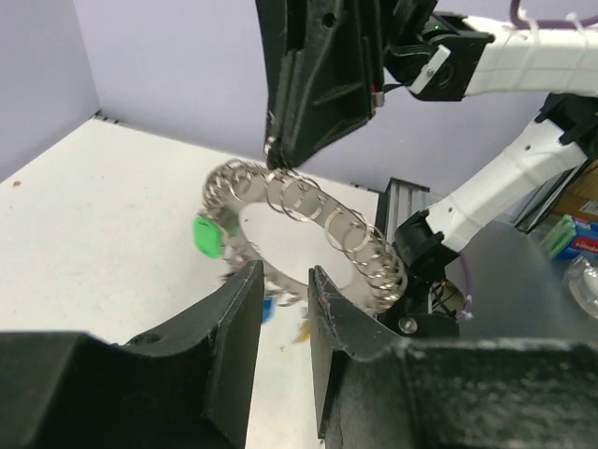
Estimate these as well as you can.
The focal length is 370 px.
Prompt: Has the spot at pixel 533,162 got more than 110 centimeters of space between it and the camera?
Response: nope

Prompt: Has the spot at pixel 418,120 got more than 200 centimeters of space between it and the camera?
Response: nope

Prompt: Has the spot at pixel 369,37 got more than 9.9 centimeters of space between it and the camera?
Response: yep

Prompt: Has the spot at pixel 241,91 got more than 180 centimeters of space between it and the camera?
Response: nope

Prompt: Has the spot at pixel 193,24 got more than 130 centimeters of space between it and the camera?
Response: nope

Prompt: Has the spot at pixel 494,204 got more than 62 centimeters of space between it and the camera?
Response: nope

